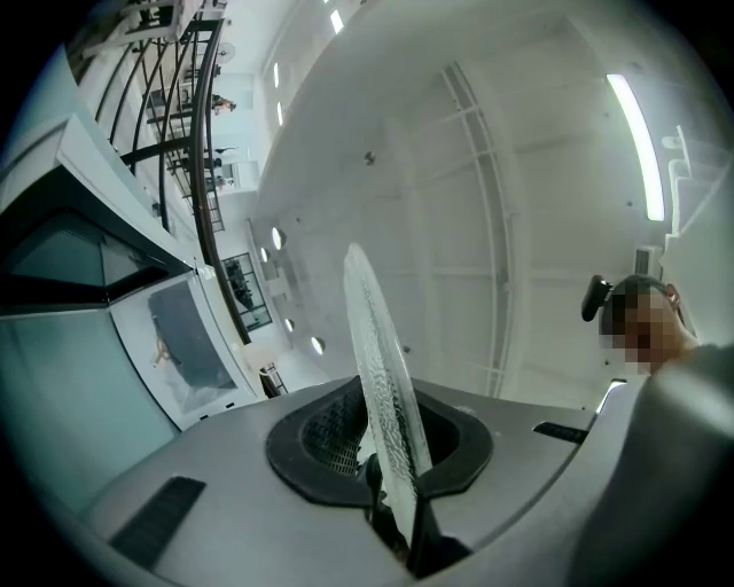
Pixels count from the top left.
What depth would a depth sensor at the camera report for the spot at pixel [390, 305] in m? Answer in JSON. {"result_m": 3.33}
